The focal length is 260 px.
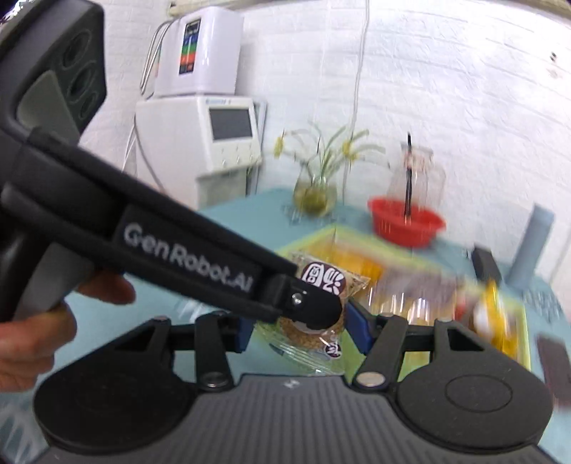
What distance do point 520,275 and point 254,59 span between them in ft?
3.13

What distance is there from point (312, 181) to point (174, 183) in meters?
0.43

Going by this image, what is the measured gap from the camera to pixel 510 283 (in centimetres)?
42.1

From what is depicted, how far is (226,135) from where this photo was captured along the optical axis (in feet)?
2.25

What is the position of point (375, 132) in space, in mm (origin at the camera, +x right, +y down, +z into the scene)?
(210, -268, 626)

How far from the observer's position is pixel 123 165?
0.90 m

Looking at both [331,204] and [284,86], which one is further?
[284,86]

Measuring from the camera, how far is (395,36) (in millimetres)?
501

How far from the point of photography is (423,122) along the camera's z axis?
1.808 ft

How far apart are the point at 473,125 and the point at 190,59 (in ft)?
2.52

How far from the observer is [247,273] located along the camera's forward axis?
0.218 feet

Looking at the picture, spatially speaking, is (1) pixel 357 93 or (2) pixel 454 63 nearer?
(2) pixel 454 63

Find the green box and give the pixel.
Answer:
(514, 303)

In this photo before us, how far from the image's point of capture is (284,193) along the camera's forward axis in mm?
770

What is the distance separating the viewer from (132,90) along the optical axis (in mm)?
782

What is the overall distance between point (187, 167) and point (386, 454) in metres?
0.77

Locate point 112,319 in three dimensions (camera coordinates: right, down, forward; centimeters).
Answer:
(-21.5, 9.8, 25.1)

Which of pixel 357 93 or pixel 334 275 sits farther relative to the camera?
pixel 357 93
